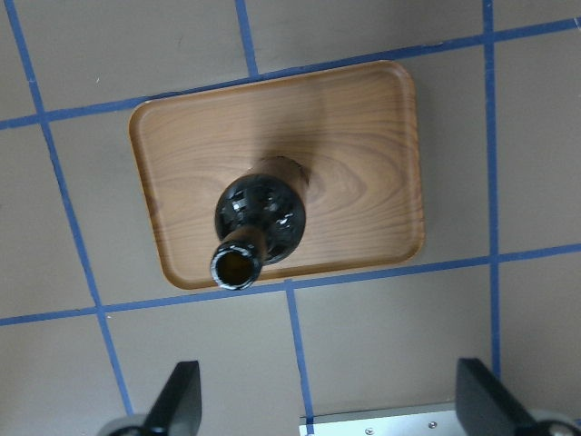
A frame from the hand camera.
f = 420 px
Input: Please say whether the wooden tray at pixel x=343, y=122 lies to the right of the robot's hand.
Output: Yes.
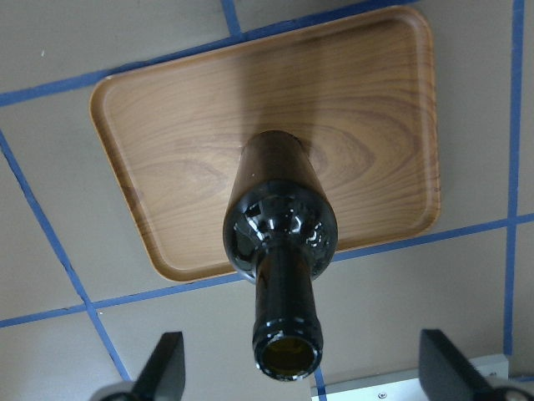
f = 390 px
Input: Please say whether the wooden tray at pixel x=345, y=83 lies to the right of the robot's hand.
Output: Yes.
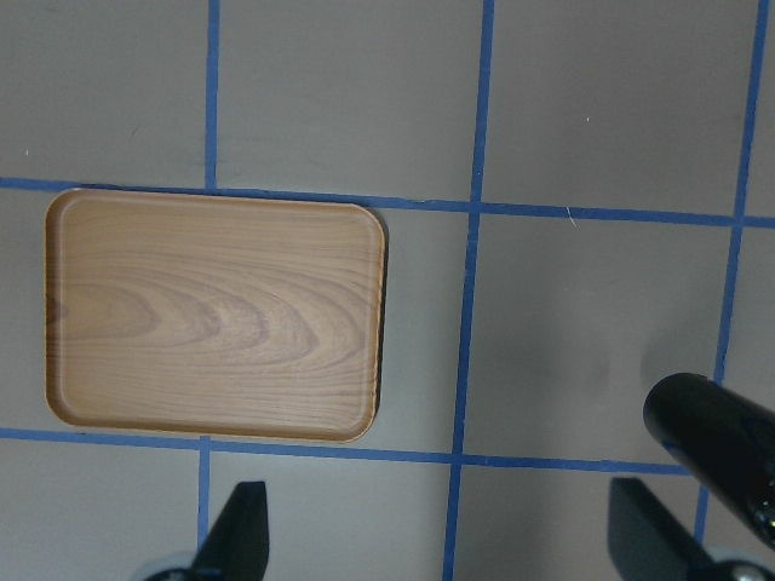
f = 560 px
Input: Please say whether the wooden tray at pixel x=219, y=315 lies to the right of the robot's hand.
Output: No.
